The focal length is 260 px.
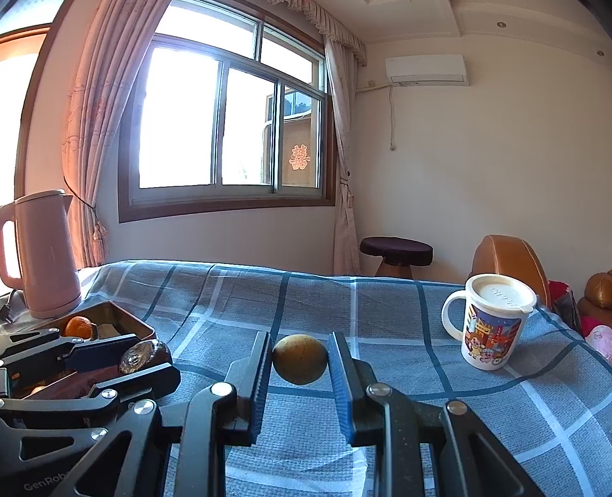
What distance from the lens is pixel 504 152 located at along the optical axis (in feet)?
5.359

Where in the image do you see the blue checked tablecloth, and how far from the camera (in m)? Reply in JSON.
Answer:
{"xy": [380, 319], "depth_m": 0.338}

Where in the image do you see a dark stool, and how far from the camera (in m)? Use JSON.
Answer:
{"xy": [397, 254], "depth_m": 1.861}

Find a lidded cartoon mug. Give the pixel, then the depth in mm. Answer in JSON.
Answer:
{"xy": [491, 324], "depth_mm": 226}

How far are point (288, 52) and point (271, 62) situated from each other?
315mm

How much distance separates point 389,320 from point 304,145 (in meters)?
2.094

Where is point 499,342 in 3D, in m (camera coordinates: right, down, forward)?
(0.224, 0.101, 0.223)

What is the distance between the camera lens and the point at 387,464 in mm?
44

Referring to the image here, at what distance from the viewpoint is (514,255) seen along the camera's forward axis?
946mm

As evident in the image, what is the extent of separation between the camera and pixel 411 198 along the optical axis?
2.250 metres

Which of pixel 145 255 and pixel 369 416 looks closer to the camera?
pixel 369 416

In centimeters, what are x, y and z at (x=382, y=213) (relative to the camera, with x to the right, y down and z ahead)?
(73.8, -34.7, 243.2)

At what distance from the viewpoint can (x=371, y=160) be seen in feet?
7.946

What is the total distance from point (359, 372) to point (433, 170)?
95.12 inches

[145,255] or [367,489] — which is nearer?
[367,489]

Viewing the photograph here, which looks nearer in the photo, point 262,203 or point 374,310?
point 374,310

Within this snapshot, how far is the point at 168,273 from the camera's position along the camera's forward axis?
1.359 ft

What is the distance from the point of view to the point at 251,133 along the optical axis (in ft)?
5.511

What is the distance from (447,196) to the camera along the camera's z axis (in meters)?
2.042

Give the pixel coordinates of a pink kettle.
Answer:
[38,251]

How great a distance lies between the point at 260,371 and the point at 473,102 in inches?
103.21
